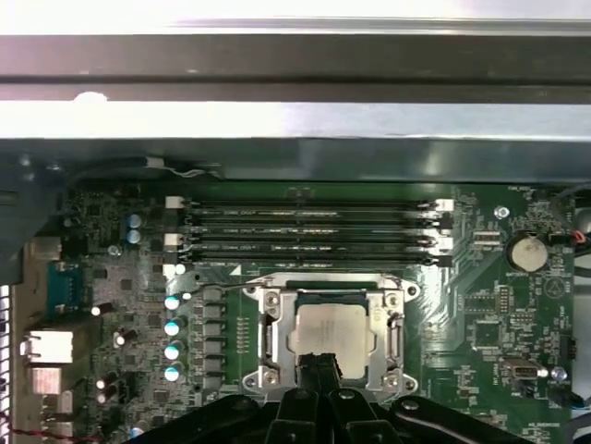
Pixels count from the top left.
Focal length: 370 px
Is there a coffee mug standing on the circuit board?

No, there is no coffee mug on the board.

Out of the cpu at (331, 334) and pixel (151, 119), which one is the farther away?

The cpu at (331, 334)

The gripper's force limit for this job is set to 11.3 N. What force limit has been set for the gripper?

11.3 N

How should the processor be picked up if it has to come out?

Gently, by its edges.

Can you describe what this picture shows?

A black gripper reaches over a green computer motherboard with a silver-topped processor in its socket, memory slots and a round coin battery, inside a metal case.

